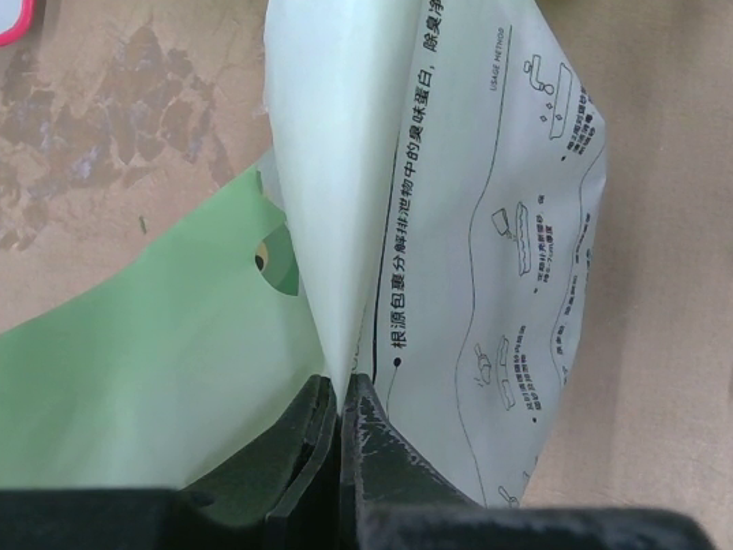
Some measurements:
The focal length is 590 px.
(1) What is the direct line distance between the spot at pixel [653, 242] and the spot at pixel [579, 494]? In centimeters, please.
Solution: 13.2 centimeters
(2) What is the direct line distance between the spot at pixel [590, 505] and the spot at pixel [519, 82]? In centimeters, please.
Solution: 21.3 centimeters
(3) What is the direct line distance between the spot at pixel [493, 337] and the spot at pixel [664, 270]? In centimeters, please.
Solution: 15.1 centimeters
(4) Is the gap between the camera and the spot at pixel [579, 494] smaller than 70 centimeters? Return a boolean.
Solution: true
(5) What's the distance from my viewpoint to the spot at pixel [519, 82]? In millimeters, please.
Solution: 179 millimeters
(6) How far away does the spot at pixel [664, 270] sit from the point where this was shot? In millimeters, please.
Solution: 288 millimeters
